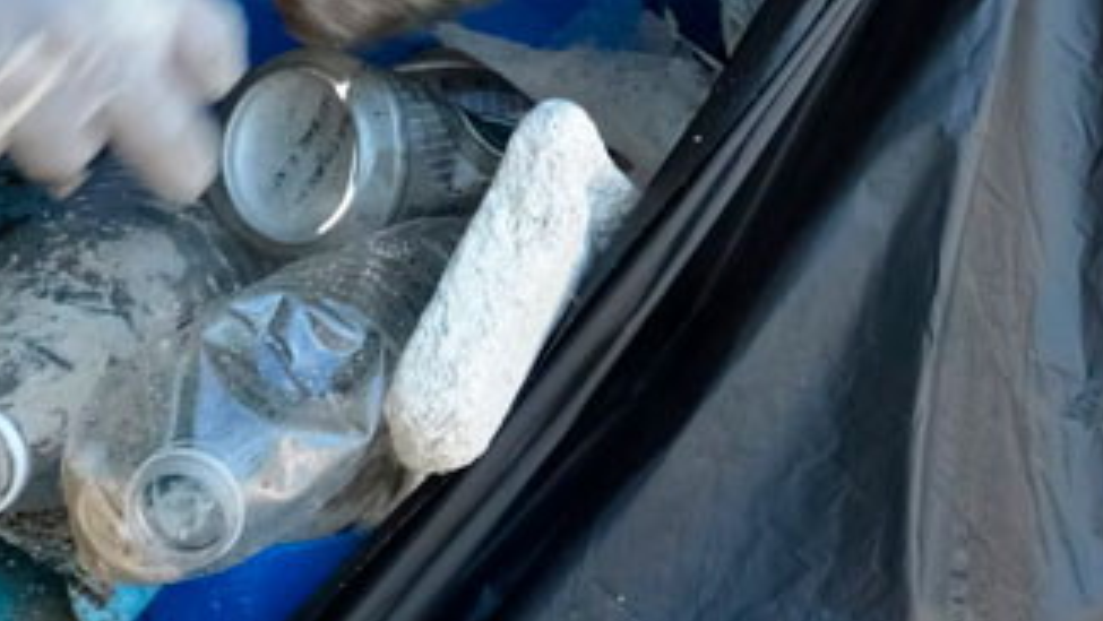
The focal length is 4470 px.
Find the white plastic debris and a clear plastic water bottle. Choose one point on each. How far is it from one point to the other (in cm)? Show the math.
White plastic debris: pixel (503, 290), depth ≈ 126.9 cm
Clear plastic water bottle: pixel (256, 415), depth ≈ 131.5 cm
Difference in the image plane ≈ 8.4 cm
Depth difference = 131.5 - 126.9 = 4.6 cm
Distance = √(difference in the image plane² + depth difference²) = √(8.4² + 4.6²) = 9.6 cm
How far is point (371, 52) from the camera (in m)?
1.47
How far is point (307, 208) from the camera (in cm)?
140.5
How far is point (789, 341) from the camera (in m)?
1.28
